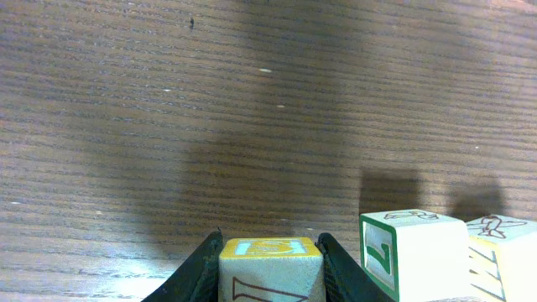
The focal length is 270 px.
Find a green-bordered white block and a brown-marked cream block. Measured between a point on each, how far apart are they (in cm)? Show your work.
Green-bordered white block: pixel (413, 239), depth ~ 10.1 cm
Brown-marked cream block: pixel (271, 267), depth ~ 7.4 cm
Gap across the image ~ 5.3 cm
Depth gap = 10.1 - 7.4 = 2.7 cm
Total distance = sqrt(gap across the image**2 + depth gap**2) = sqrt(5.3**2 + 2.7**2) = 5.9 cm
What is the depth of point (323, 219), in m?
0.127
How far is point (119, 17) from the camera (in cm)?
11.6
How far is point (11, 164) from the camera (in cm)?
10.8
